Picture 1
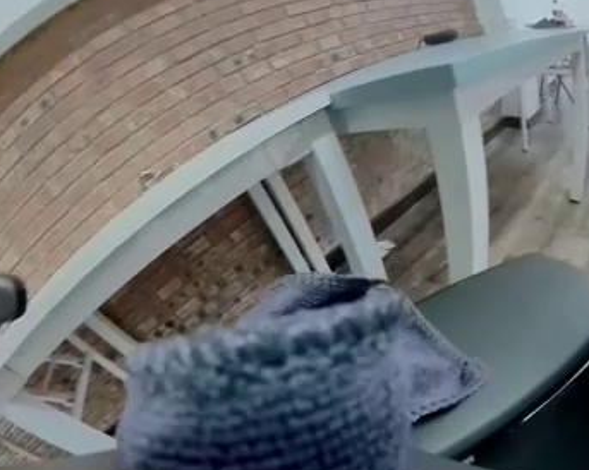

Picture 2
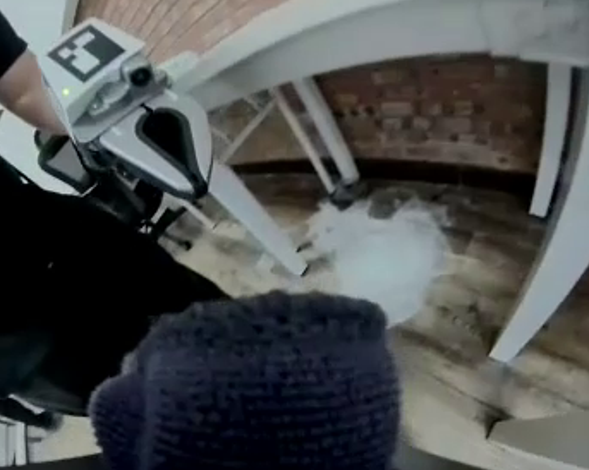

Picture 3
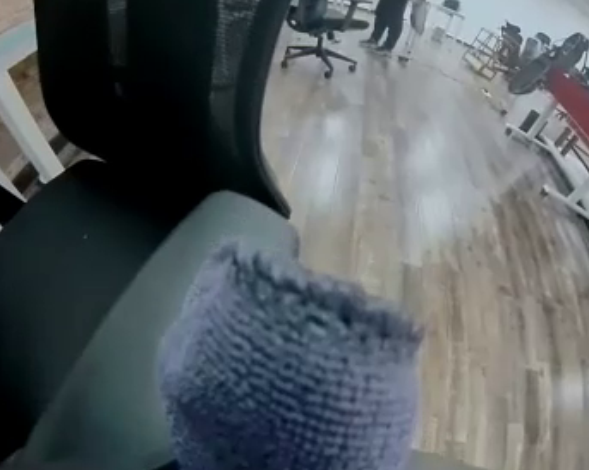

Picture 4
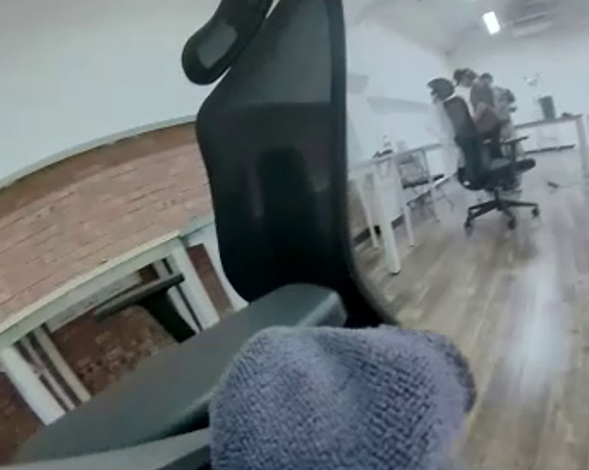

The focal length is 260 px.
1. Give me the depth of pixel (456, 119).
1749 millimetres.
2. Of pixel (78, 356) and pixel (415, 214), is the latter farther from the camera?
Yes.
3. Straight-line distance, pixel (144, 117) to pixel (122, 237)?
724 millimetres.
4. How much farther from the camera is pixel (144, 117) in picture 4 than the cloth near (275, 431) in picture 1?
1358 millimetres.
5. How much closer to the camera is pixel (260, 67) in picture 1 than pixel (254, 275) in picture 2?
263 millimetres.
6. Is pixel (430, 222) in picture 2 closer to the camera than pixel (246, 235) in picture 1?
Yes.
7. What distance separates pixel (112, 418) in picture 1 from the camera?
862 millimetres.
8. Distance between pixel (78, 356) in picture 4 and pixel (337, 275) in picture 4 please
1547 millimetres.
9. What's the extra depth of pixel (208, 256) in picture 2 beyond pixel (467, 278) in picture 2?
798 millimetres.
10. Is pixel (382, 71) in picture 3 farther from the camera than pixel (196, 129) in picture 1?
Yes.
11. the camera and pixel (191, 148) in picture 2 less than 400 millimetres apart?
Yes.
